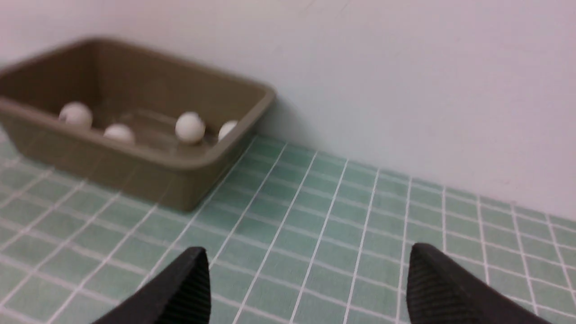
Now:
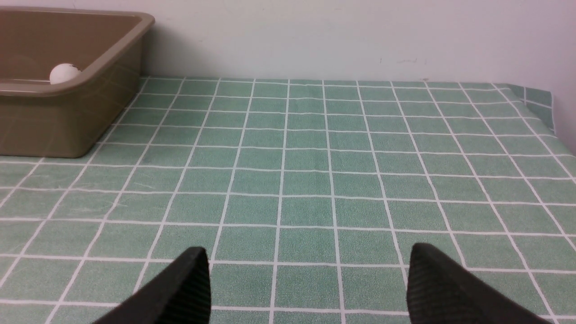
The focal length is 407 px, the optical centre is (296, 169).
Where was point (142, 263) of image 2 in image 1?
hidden
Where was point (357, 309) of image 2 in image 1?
out of view
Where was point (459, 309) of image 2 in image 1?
on the gripper
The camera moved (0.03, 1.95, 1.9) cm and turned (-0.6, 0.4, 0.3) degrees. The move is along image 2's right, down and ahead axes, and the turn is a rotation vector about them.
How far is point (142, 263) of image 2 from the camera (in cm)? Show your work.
In image 1: hidden, so can't triangulate
Depth ≈ 30.6 cm
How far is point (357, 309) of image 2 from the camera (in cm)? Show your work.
In image 1: out of view, so can't triangulate
Depth ≈ 27.9 cm
